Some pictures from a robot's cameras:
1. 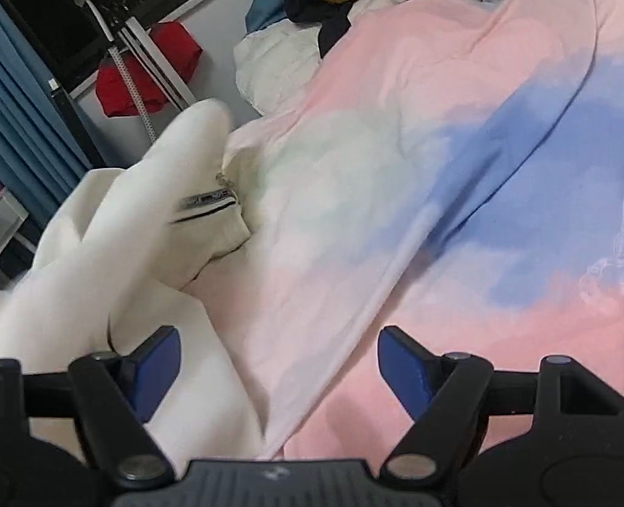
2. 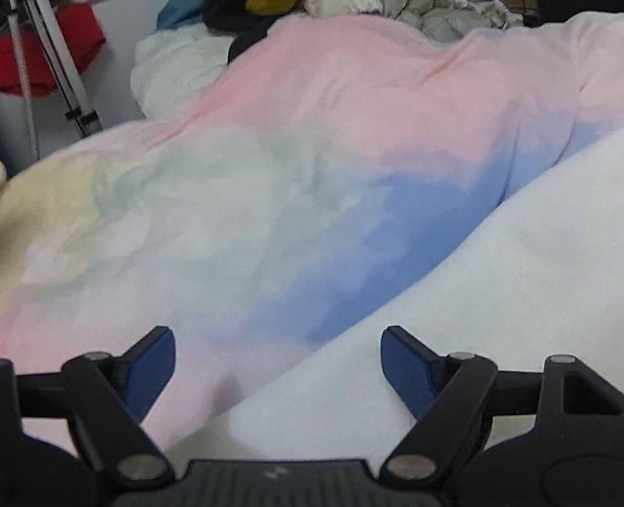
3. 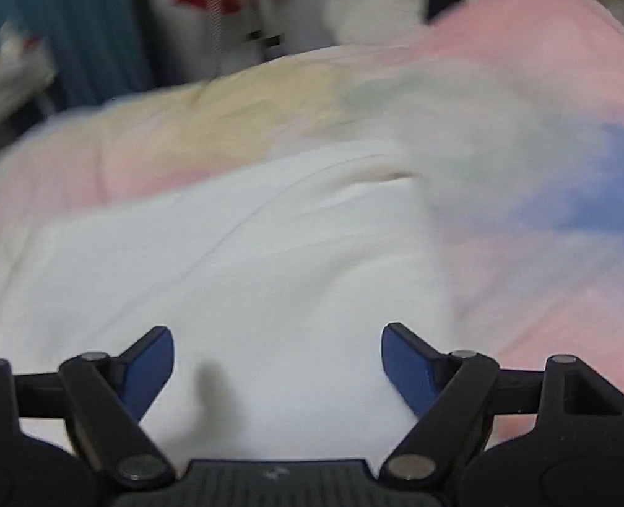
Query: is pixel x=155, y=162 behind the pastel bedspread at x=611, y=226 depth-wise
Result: Yes.
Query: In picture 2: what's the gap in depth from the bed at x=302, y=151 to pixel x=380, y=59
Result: Around 5.1 cm, I think.
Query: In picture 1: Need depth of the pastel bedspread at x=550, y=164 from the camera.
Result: 29.9 cm from the camera.
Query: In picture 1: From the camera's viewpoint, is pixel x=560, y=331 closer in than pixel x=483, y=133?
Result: Yes.
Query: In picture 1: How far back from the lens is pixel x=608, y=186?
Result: It's roughly 26.1 cm from the lens.
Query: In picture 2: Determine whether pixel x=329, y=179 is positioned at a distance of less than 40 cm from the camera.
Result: Yes.
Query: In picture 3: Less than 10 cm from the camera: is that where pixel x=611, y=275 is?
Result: No.
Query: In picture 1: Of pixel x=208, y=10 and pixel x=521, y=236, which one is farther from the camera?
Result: I'd go with pixel x=208, y=10.
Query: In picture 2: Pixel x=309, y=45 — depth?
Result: Pixel x=309, y=45 sits about 41.7 cm away.
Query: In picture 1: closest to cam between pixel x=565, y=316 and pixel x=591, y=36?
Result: Pixel x=565, y=316 is in front.
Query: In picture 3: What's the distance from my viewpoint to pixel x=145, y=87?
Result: Roughly 171.4 cm from the viewpoint.
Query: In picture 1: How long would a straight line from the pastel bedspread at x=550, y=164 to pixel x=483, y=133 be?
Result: About 5.6 cm.
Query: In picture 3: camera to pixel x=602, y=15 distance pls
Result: Estimated at 35.8 cm.
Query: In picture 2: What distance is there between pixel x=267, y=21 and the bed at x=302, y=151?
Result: I get 82.7 cm.
